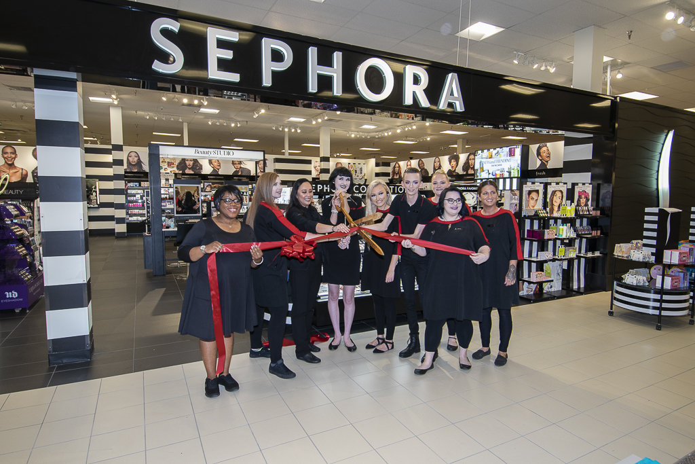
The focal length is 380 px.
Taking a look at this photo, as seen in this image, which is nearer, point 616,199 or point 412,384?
point 412,384

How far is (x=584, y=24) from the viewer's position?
19.5ft

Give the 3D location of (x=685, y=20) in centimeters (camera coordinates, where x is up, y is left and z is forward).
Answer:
(290, -464, 526)

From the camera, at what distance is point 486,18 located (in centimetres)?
568

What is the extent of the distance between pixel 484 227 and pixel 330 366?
75.8 inches

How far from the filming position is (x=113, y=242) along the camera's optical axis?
13.2 meters

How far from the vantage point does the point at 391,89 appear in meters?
4.26

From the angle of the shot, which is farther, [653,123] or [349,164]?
[349,164]

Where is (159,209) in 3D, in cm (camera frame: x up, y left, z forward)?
(46, 384, 780)

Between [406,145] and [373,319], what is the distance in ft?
51.7

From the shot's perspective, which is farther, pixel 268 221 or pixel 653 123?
pixel 653 123

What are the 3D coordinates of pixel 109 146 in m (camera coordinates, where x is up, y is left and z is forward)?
(3.65, 10.16, 16.33)

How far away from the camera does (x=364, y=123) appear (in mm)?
13727

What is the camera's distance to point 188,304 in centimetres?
276

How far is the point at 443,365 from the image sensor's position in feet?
11.8

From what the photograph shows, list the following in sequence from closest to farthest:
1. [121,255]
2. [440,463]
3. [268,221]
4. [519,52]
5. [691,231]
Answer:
[440,463]
[268,221]
[691,231]
[519,52]
[121,255]

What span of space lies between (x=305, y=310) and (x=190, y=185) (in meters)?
7.70

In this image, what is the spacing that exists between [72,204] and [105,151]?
47.8ft

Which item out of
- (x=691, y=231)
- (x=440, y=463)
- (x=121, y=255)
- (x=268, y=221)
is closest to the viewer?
(x=440, y=463)

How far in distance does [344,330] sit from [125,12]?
3.43 metres

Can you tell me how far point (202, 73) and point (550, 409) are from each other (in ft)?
12.9

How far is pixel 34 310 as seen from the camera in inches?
209

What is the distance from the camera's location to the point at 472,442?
2.46 meters
